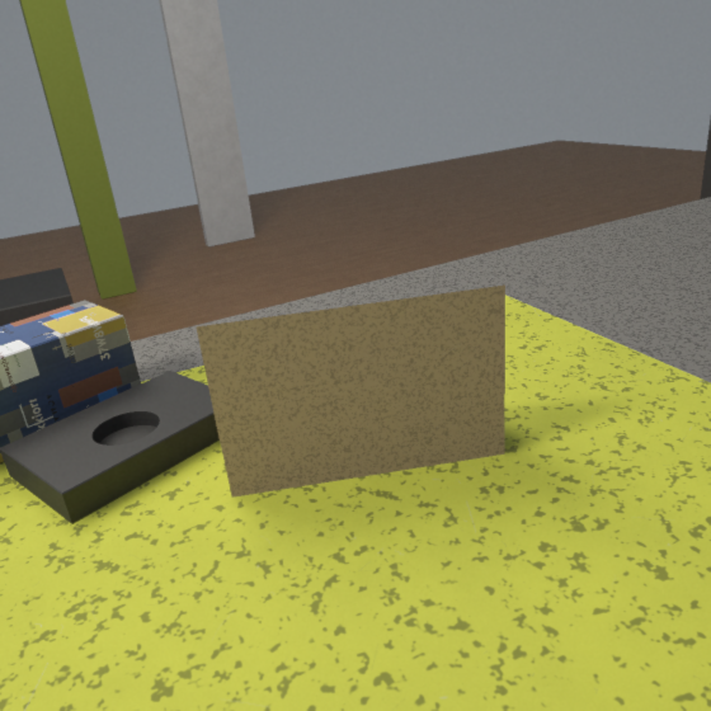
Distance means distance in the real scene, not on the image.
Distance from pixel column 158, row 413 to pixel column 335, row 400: 109 mm
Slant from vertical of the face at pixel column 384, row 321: 0°
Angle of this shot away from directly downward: 66°
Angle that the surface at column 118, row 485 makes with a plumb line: 0°
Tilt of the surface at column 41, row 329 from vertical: 90°
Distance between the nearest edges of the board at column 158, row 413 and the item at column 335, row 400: 12 mm
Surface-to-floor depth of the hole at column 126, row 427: 8 mm
